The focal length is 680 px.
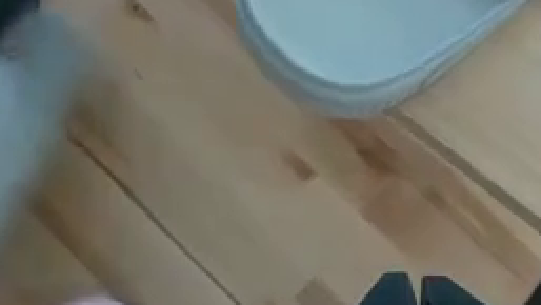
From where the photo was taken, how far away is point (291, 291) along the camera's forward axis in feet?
1.285

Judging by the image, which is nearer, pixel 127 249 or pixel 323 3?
pixel 323 3

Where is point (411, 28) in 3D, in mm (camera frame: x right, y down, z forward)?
(52, -46, 252)

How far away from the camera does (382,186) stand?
1.351ft

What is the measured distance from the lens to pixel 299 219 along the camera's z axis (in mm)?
406

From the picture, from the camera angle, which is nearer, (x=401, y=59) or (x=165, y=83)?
(x=401, y=59)

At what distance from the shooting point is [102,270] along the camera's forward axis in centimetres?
39.8

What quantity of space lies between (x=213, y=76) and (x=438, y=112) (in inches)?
7.99

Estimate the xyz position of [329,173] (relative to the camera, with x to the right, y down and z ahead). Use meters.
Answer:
(0.037, 0.013, 0.415)

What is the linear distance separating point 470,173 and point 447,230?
14.6 centimetres

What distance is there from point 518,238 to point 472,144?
165 millimetres

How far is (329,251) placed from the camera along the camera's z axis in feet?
1.309

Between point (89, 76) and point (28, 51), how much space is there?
4.0 cm

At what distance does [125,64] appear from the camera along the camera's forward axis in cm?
44.2

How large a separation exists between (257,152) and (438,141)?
0.174 m

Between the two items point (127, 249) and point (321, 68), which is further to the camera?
point (127, 249)

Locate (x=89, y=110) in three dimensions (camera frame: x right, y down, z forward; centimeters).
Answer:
(-10.6, -2.4, 43.2)

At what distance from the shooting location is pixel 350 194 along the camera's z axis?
0.411 m

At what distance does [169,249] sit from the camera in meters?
0.402

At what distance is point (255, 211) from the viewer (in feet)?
1.340

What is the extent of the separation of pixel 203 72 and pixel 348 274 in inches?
6.08
